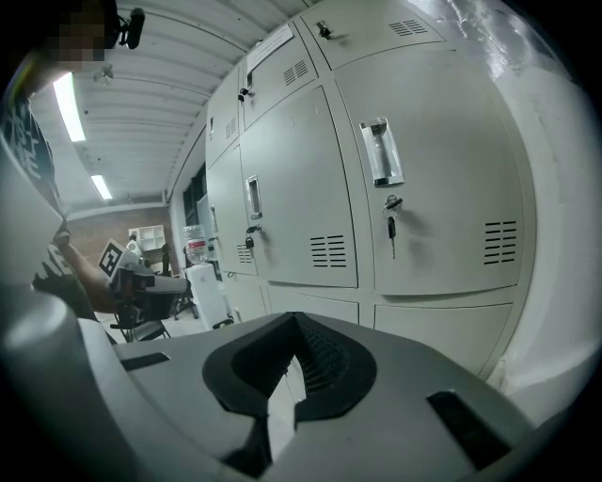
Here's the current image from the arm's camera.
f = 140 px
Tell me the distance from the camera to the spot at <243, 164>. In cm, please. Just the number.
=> 37
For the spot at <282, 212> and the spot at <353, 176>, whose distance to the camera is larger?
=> spot at <282, 212>
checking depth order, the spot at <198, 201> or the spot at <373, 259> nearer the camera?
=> spot at <373, 259>
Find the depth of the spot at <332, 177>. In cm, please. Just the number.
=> 23
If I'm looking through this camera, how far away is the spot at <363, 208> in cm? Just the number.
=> 21
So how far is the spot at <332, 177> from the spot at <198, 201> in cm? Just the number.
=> 322
